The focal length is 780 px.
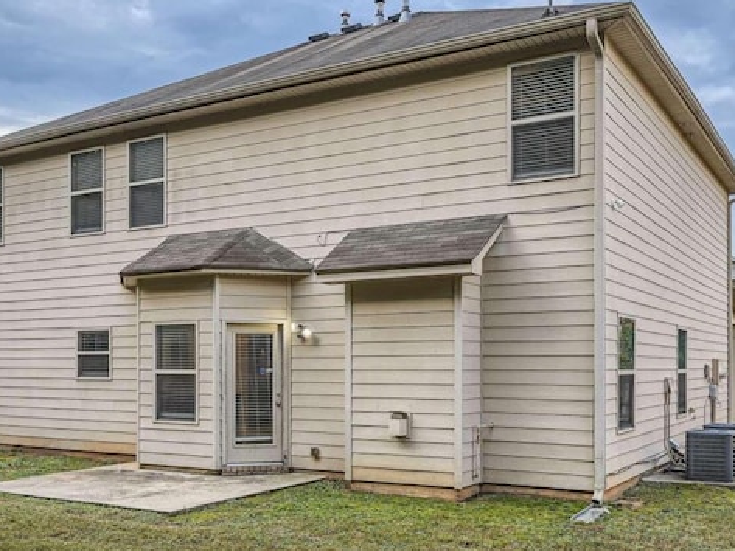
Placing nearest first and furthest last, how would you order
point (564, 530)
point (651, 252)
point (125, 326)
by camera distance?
1. point (564, 530)
2. point (651, 252)
3. point (125, 326)

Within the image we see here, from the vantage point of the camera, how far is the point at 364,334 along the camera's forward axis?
26.6 feet

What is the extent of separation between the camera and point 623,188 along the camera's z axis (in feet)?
26.5

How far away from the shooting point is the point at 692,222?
11638 mm

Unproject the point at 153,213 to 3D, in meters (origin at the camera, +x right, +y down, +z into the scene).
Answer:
(-2.98, -0.86, 10.82)

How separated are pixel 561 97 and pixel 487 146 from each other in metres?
0.90

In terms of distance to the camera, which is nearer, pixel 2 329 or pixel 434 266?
pixel 434 266

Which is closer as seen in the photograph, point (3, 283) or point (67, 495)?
point (67, 495)

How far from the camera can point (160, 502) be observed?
24.3 feet

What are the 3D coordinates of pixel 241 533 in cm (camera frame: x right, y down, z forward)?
(-99, 203, 614)

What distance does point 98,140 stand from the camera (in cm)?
1128

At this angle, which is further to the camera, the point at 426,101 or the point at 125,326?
the point at 125,326

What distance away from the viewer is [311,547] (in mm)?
5704

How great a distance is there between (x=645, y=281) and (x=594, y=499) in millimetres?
2858

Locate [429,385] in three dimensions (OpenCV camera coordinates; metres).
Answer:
(0.61, 1.08, 7.62)

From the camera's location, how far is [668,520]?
6626 mm

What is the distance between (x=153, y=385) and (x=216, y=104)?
3.63 metres

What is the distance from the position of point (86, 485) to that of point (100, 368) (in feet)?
9.36

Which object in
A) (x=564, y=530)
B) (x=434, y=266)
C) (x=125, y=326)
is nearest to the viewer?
(x=564, y=530)

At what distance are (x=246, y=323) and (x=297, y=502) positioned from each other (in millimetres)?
2514

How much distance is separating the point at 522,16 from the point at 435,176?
90.1 inches

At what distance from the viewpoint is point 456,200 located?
8260 millimetres

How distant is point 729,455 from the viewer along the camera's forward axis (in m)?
8.39
